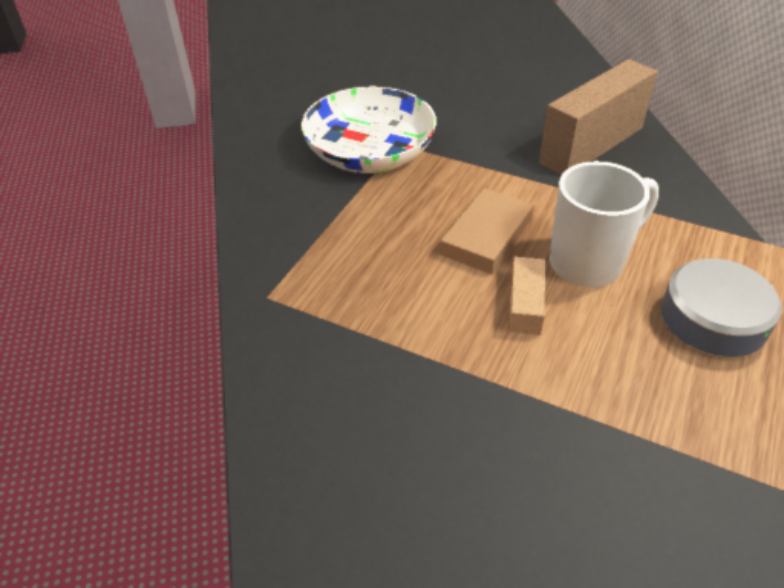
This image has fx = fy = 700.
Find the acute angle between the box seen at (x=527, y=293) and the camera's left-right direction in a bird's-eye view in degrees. 81°
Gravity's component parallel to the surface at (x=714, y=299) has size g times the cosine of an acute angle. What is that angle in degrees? 90°
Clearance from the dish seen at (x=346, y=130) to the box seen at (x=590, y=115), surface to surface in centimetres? 11.2 centimeters
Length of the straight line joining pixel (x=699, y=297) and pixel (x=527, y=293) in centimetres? 13.3 centimeters
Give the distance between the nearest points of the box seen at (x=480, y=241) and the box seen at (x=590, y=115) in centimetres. 7.9 centimeters
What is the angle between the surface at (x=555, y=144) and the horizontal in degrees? 90°
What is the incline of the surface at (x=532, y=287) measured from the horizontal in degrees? 0°
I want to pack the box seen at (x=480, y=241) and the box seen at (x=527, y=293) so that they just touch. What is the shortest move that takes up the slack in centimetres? 1.5 centimeters
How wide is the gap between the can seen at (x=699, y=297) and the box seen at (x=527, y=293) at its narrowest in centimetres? 9.8 centimeters
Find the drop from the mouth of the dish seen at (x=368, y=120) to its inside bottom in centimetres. 2.6 centimeters
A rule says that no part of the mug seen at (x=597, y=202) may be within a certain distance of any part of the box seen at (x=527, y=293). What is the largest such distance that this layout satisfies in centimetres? 1.4 centimeters
